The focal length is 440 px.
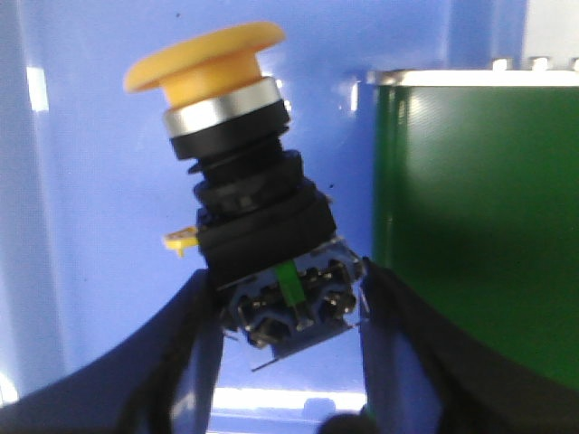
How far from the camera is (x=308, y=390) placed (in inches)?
10.48

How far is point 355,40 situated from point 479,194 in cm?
10.0

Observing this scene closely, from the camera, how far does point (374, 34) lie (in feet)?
0.712

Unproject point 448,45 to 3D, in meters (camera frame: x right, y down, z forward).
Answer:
(0.075, -0.072, 0.212)

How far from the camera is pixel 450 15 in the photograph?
210mm

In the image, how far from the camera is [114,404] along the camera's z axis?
0.061 m

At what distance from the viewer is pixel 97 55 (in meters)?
0.237

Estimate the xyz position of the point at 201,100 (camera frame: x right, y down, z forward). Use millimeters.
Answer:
(-21, -23, 104)

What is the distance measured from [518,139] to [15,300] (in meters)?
0.274

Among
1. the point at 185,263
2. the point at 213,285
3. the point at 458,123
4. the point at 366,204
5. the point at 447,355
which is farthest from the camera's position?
the point at 185,263

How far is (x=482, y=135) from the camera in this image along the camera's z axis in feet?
0.525

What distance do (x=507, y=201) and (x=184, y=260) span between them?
17.6 cm

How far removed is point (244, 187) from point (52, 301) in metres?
0.219

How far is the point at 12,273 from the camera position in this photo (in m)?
0.256

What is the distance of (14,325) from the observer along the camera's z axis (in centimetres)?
26.4

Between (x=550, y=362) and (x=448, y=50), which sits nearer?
(x=550, y=362)

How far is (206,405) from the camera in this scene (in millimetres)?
105

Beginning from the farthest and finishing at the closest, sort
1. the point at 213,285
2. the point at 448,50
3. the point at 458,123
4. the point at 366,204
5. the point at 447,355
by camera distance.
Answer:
the point at 366,204 > the point at 448,50 > the point at 458,123 > the point at 213,285 > the point at 447,355

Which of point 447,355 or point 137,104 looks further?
point 137,104

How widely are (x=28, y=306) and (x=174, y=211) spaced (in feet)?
0.347

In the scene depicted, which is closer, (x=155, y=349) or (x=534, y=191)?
(x=155, y=349)

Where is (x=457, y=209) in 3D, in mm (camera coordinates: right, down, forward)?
(63, 5, 168)

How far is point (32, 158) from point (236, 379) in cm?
17.3
